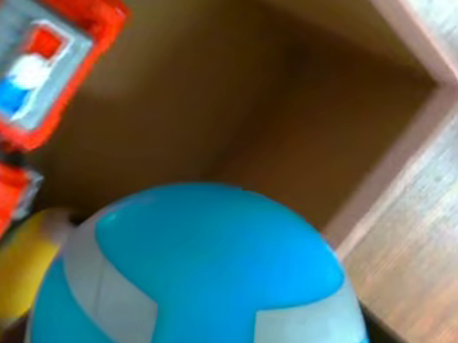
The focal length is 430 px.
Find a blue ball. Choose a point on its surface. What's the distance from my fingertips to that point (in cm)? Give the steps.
Where the fingertips would meet: pixel (197, 285), depth ≈ 9.5 cm
Blue ball: pixel (195, 280), depth ≈ 6.7 cm
Forward = object depth − fingertip depth = 6.7 − 9.5 = -2.8 cm
Right of the fingertips ≈ 0.0 cm
Down from the fingertips ≈ -1.1 cm
Straight-line distance = √(forward² + right² + down²) = √((-2.8)² + 0.0² + (-1.1)²) = 3.0 cm
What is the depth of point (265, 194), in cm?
18.2
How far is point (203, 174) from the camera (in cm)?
22.6
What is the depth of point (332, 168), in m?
0.156
